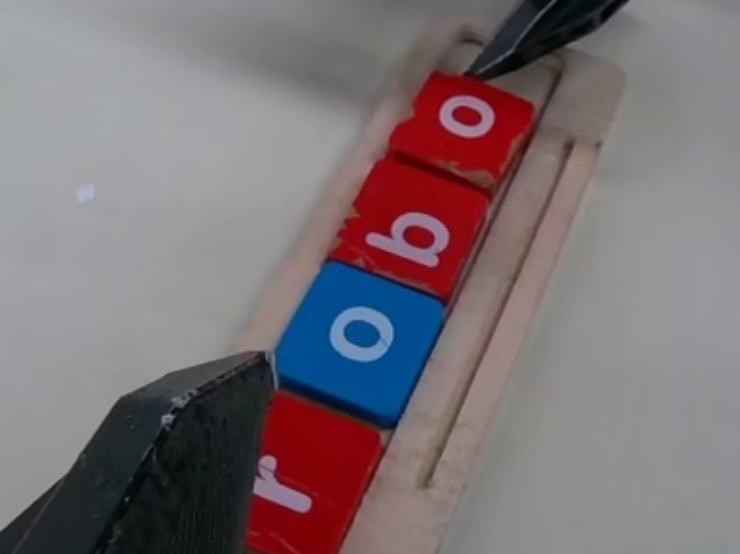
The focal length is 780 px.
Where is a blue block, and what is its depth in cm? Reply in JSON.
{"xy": [362, 332], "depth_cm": 17.1}
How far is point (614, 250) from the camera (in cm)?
18.4
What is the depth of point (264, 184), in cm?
19.2
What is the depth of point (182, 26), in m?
0.214
